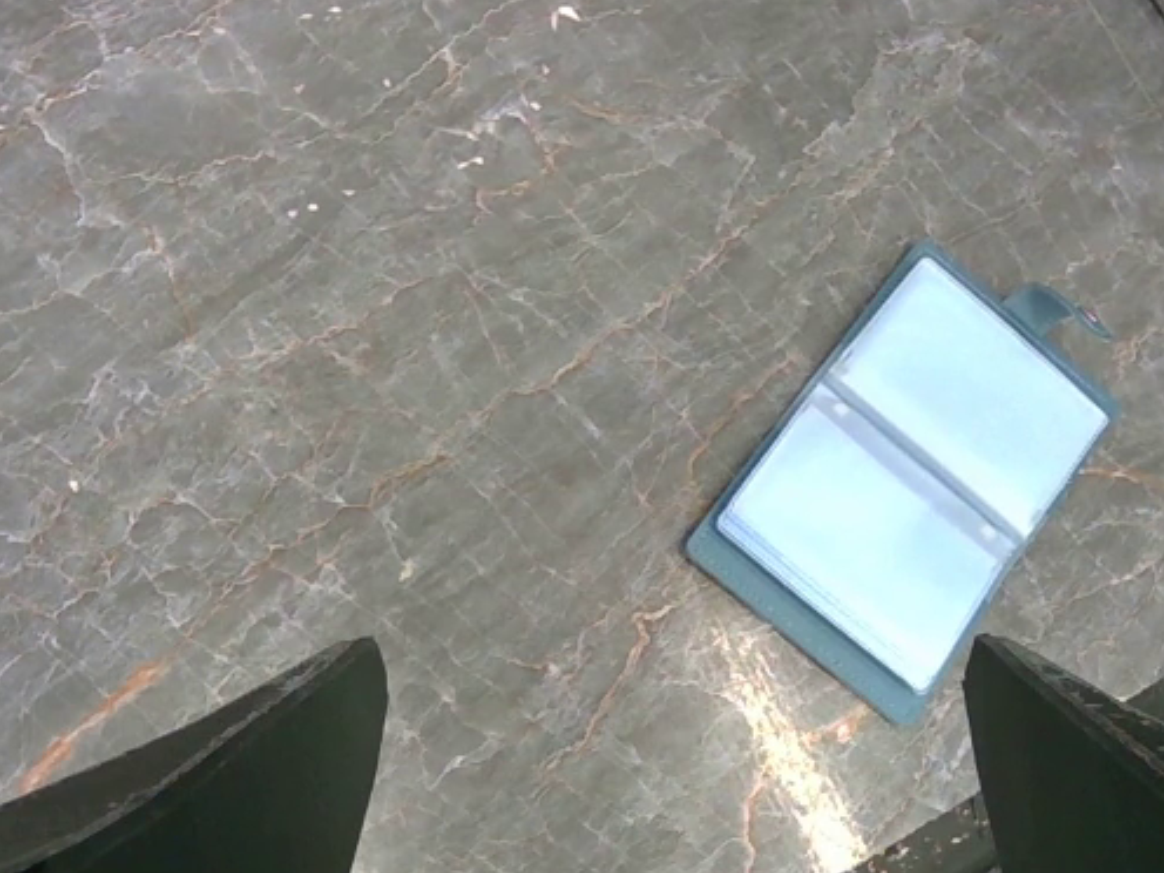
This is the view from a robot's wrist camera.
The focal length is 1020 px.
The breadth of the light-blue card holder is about 10.0 centimeters.
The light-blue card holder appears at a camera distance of 36.6 centimeters.
